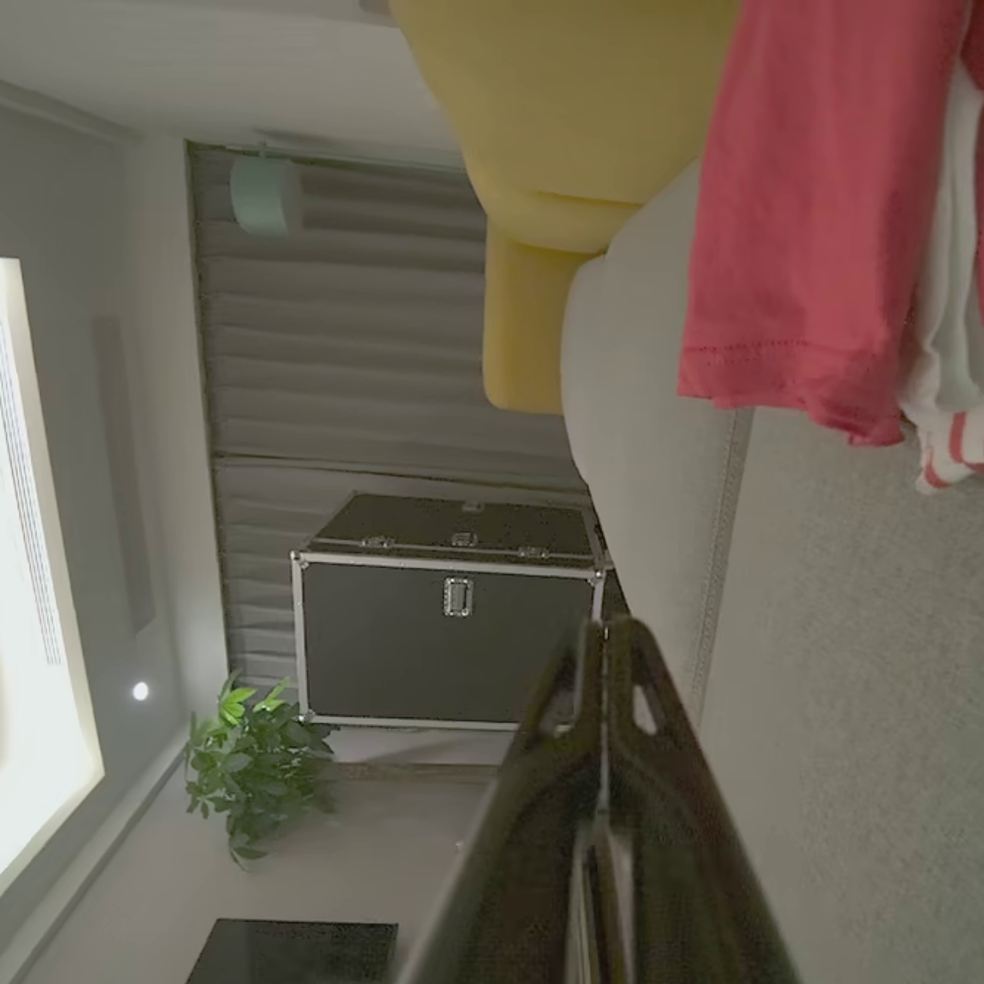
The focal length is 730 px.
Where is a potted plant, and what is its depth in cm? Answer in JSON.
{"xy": [258, 764], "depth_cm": 323.7}
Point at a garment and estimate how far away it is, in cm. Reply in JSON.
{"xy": [849, 216], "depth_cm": 17.5}
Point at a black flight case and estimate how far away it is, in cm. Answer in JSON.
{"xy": [452, 632], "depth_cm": 279.4}
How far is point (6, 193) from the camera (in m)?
2.43
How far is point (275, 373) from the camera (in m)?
3.47
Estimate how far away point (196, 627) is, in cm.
388.5
